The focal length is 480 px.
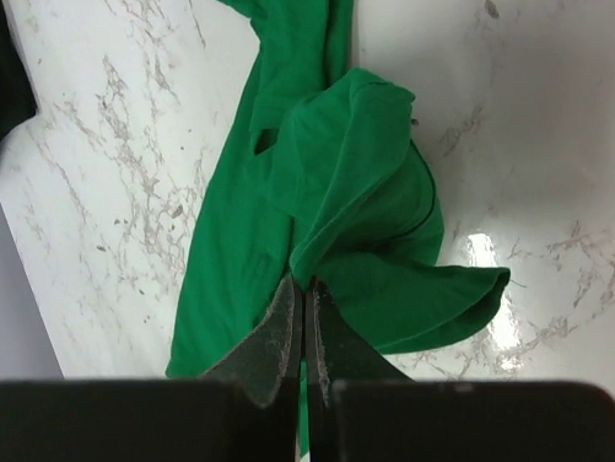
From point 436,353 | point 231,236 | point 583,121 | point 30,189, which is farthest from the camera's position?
point 30,189

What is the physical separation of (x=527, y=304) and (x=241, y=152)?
250mm

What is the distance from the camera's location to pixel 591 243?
275mm

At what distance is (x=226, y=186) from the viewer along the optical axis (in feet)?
1.421

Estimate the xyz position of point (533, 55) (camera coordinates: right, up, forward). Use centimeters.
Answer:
(12.8, 9.9, 26.7)

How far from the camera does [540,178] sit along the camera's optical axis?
28.2cm

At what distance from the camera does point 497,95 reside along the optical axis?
284 millimetres

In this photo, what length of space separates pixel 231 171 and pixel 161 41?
14.9 cm

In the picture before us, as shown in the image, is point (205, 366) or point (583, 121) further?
point (205, 366)

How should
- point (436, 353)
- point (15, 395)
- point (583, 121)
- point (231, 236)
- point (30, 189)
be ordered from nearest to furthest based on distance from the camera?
point (15, 395) → point (583, 121) → point (436, 353) → point (231, 236) → point (30, 189)

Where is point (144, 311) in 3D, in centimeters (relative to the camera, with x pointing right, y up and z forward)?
(-20.6, -10.1, 60.8)

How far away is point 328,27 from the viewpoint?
1.077ft

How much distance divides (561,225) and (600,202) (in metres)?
0.025

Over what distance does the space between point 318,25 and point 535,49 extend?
0.142 m

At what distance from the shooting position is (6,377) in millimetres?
823

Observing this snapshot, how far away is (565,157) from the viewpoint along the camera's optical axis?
271 mm

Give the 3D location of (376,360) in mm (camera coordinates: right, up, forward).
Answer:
(12, -23, 85)

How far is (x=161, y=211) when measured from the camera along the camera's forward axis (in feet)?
1.724

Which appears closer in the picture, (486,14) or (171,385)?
(171,385)

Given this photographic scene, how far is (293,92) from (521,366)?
247 millimetres

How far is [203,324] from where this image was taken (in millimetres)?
517

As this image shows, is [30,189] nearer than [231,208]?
No

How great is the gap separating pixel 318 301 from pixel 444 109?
0.737ft
